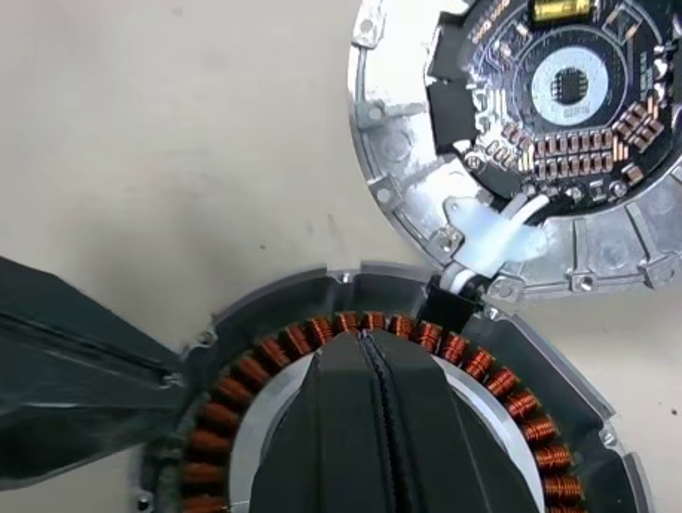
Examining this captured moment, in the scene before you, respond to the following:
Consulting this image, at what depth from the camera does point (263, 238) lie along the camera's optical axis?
16.8cm

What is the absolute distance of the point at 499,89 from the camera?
12.6 cm

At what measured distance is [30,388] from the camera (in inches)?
2.71

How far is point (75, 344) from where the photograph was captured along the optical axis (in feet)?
0.249

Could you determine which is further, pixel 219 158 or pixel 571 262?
pixel 219 158

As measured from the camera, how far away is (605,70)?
0.409 ft

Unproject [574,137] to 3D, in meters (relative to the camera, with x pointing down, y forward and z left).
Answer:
(-0.024, 0.126, -0.048)

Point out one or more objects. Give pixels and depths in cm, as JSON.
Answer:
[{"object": "short white connector", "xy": [489, 243], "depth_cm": 12.6}, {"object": "motor housing", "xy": [272, 354], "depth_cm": 12.1}]

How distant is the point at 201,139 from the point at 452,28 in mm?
96

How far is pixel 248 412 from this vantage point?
0.369 feet

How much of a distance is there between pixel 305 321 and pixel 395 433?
0.064 meters

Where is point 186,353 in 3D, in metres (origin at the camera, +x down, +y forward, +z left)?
(0.019, 0.113, 0.030)

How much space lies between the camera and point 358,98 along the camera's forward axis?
0.402ft

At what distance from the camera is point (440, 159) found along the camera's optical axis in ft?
0.411

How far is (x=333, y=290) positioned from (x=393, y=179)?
27 mm

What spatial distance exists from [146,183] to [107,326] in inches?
4.01

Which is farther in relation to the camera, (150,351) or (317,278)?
(317,278)
